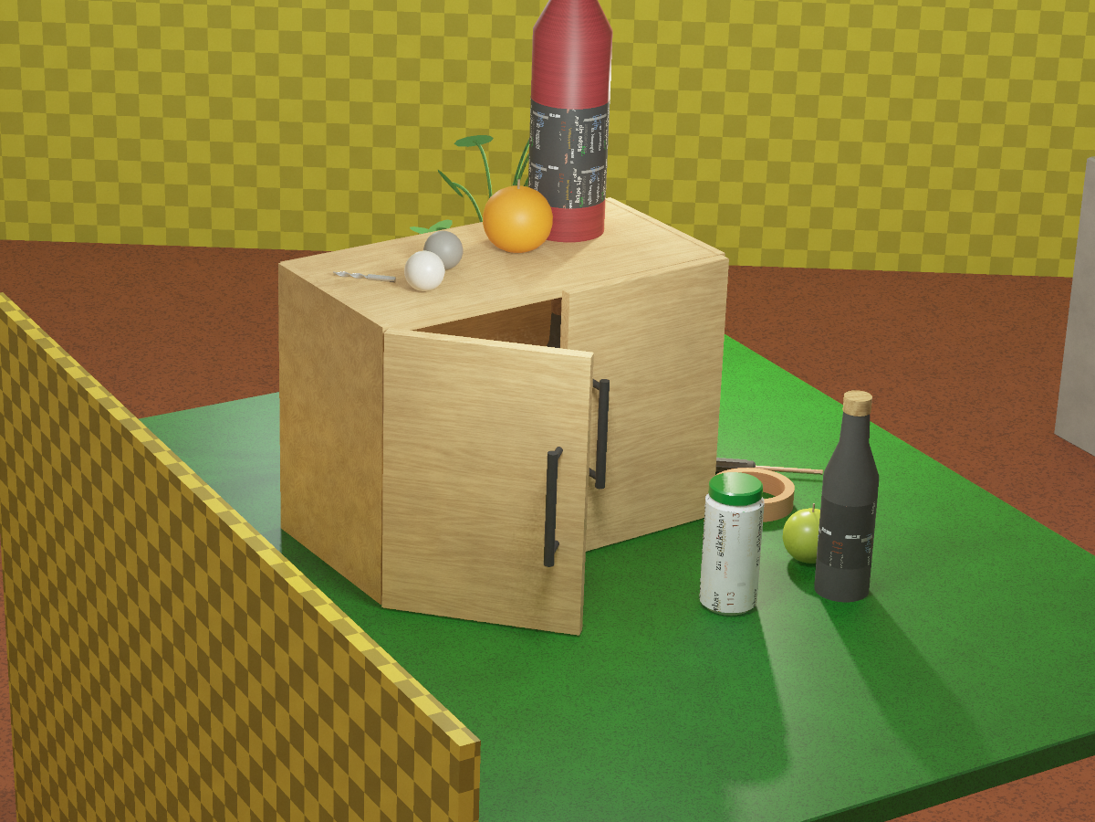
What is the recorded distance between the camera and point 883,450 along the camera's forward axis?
322.2cm

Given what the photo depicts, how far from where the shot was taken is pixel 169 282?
18.690 ft

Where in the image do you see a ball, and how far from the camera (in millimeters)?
(424, 270), 2756 millimeters

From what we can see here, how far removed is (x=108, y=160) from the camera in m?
5.83

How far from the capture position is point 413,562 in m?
2.77

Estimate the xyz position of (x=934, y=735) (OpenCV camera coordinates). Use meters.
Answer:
(0.383, 0.321, 2.594)

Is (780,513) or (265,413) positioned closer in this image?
(780,513)

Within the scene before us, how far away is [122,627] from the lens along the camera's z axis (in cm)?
287.3

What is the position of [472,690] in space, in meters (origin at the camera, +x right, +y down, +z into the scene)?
(-0.076, 0.282, 2.648)

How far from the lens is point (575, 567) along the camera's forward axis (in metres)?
2.73

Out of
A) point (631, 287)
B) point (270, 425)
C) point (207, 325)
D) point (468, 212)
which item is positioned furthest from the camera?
point (468, 212)

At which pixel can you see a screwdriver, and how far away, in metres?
(746, 463), 3.136 metres

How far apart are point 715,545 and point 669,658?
139mm

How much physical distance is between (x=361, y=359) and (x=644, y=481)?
0.40 metres

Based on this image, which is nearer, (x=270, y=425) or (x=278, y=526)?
(x=278, y=526)

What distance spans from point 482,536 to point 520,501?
6.1cm

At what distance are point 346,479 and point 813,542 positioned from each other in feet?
1.71

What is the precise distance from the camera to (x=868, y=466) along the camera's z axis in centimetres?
279.8

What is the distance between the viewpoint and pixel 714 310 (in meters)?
2.92
